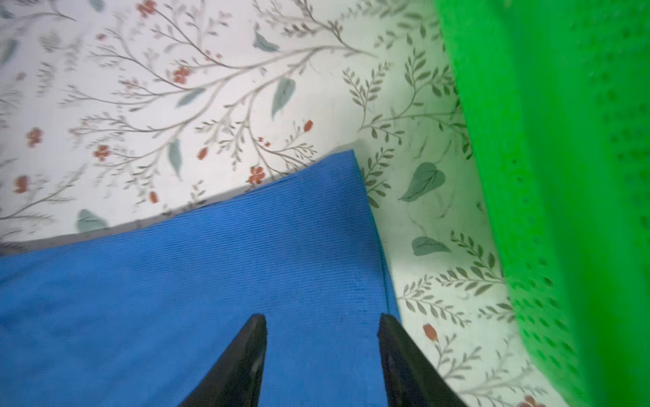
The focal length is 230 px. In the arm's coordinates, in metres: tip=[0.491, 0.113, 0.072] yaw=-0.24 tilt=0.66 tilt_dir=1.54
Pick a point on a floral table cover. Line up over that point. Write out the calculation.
Floral table cover: pixel (211, 88)
Going straight down, the gripper lands at: (333, 296)
Error right in the picture ~ -0.097 m
Error up in the picture ~ 0.146 m
Picture right, in the arm's axes = (cos(yaw), sin(yaw)) = (cos(-0.24), sin(-0.24)) = (0.971, -0.238)
Picture up, in the arm's axes = (-sin(yaw), cos(yaw)) = (0.238, 0.971)
Move = error right * picture right + error up * picture up = -0.097 * (0.971, -0.238) + 0.146 * (0.238, 0.971) = (-0.059, 0.165) m
Goal = tip + move = (0.491, 0.113) + (-0.059, 0.165) = (0.432, 0.278) m
Length of the move = sqrt((-0.059)**2 + 0.165**2) = 0.175 m
Lined up before moving (within 0.02 m)? 0.175 >= 0.02, so no
